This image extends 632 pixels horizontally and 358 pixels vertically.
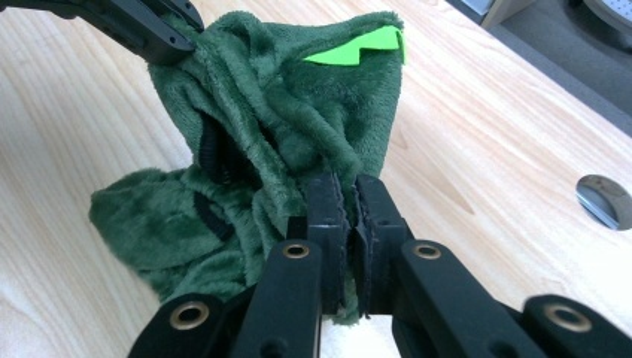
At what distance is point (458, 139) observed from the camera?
0.911ft

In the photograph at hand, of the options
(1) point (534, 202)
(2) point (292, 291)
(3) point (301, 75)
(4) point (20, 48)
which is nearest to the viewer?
(2) point (292, 291)

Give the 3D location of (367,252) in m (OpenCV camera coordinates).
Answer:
(0.013, 0.018, 0.080)

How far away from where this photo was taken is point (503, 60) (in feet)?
1.09

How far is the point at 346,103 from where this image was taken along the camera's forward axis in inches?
5.06

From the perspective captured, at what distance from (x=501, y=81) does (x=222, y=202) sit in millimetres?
293

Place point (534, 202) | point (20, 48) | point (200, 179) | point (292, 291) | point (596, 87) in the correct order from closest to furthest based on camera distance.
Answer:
1. point (292, 291)
2. point (200, 179)
3. point (534, 202)
4. point (20, 48)
5. point (596, 87)

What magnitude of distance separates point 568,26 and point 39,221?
1667 mm

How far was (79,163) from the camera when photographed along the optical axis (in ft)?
0.76

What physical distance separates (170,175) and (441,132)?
21.9 centimetres

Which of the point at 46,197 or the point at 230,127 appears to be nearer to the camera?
the point at 230,127

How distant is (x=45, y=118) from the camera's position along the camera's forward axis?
0.25 m

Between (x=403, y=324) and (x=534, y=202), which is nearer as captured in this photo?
(x=403, y=324)

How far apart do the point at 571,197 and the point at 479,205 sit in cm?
8.4

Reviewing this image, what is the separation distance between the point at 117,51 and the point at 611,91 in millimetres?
1433

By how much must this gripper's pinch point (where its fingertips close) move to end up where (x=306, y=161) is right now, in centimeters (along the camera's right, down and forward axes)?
(-1.2, -1.5, 0.9)

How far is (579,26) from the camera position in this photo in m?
1.24

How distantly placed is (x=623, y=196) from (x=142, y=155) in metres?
0.39

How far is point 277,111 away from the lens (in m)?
0.12

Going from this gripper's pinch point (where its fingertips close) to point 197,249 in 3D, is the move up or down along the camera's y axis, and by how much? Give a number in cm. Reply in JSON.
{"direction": "down", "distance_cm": 3.2}

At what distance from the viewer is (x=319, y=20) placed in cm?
33.2

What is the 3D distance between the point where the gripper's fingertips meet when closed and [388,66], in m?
0.06

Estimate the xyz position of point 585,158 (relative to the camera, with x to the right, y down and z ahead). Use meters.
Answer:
(0.238, -0.019, 0.283)

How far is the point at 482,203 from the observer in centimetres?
25.1

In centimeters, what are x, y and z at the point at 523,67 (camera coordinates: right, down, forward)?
(21.5, -11.5, 33.0)

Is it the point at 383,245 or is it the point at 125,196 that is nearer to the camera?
the point at 383,245

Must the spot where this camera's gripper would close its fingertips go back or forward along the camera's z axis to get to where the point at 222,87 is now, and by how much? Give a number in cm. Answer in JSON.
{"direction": "forward", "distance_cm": 2.3}
